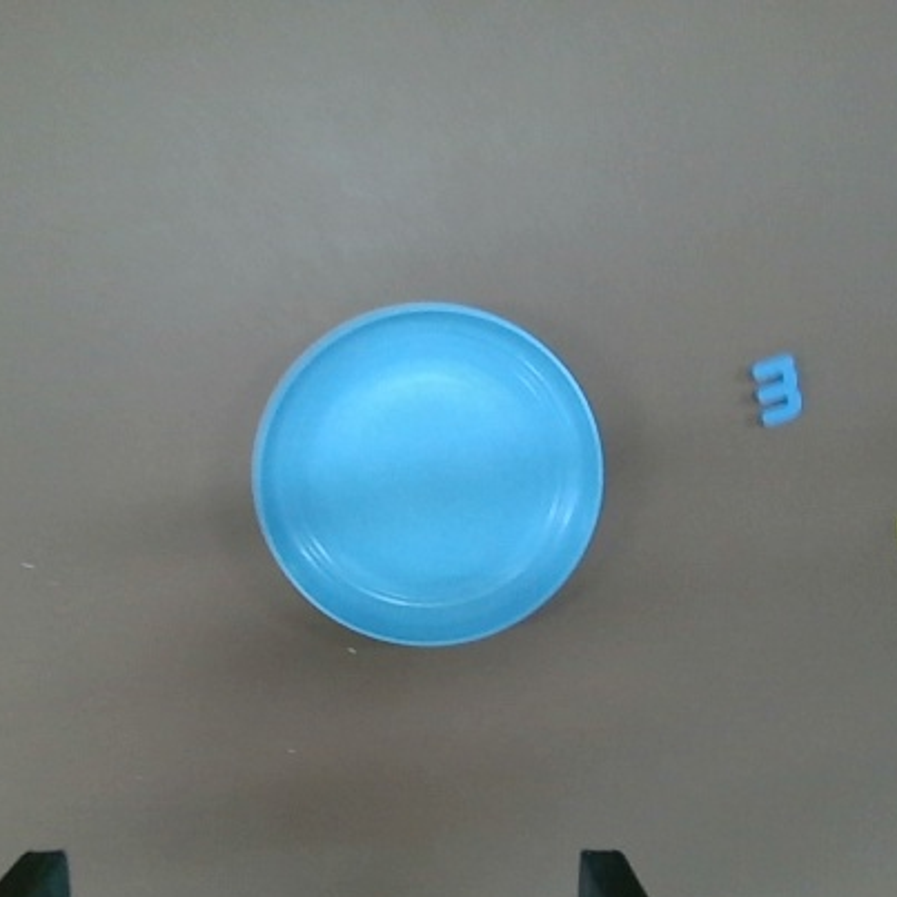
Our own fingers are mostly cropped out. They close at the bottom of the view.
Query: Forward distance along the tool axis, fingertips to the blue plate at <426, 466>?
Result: Approx. 0.350 m.
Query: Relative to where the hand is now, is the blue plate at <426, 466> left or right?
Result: Going by the photo, right.
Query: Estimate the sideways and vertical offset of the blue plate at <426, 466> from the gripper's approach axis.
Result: The gripper should go 0.036 m right and 0.077 m up.
